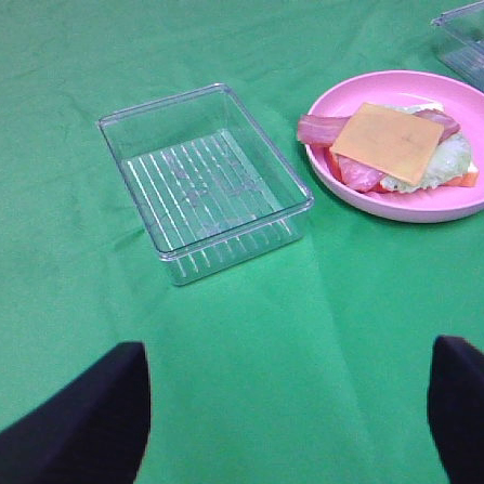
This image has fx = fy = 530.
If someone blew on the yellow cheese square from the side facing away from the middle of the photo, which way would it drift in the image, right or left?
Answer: left
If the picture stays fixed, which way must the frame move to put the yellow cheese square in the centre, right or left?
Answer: right
